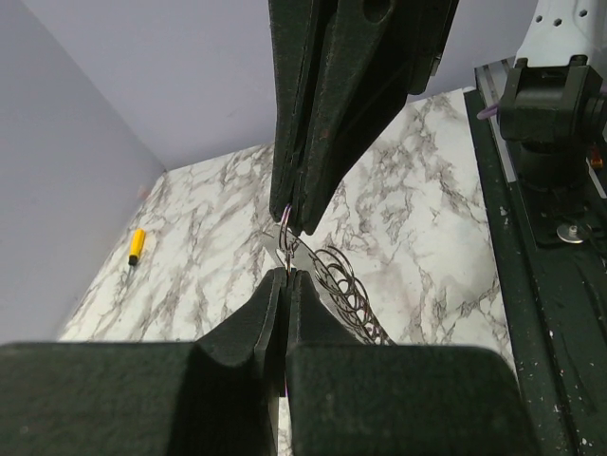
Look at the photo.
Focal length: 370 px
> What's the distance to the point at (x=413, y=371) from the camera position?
Approx. 32 millimetres
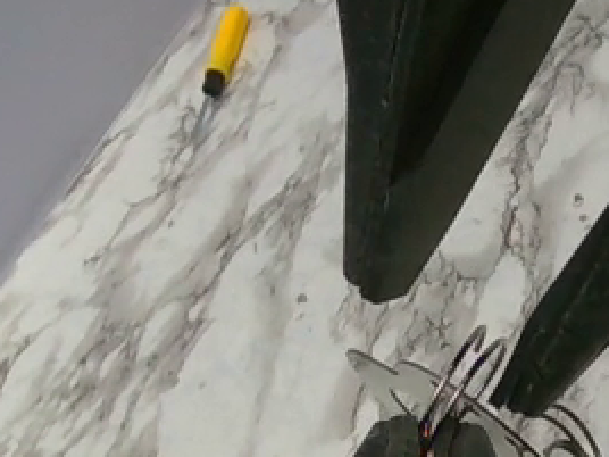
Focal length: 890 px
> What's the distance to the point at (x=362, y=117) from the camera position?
Approx. 112 millimetres
